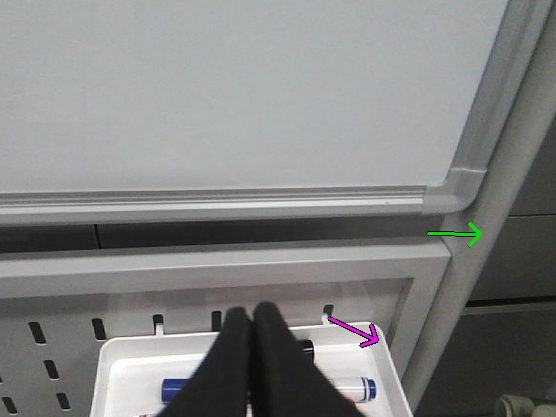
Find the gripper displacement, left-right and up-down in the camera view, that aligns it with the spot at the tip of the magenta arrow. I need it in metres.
Move 0.101 m right and 0.160 m down.
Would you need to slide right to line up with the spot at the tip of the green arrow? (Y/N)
Y.
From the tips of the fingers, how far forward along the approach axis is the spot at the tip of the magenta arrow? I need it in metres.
0.220 m ahead.
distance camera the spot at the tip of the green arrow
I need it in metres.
It's roughly 0.314 m from the lens.
